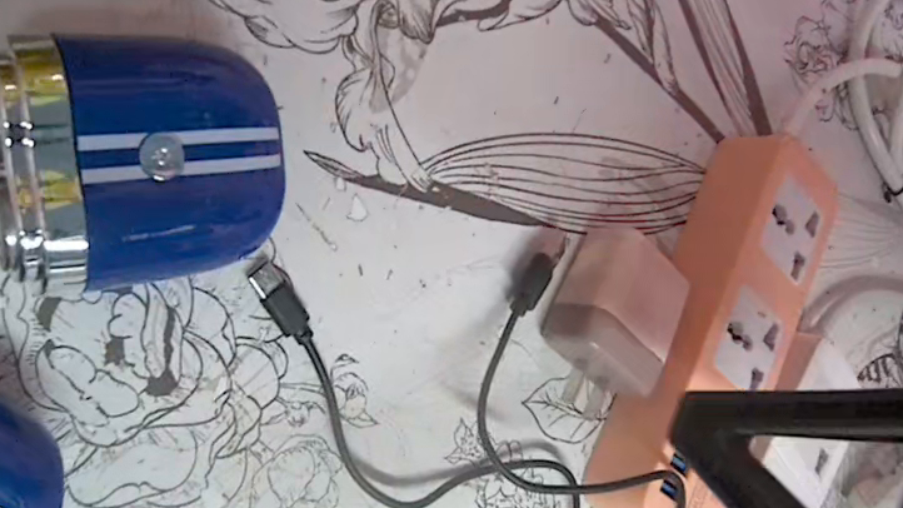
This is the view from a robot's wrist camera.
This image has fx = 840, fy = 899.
Guess how far the pale pink charger adapter is from the lens. 29.5 centimeters
Is the pale pink charger adapter more than 7 centimeters in width? no
Looking at this photo, what's the depth of the small plug near (268, 279)? 24.9 centimeters
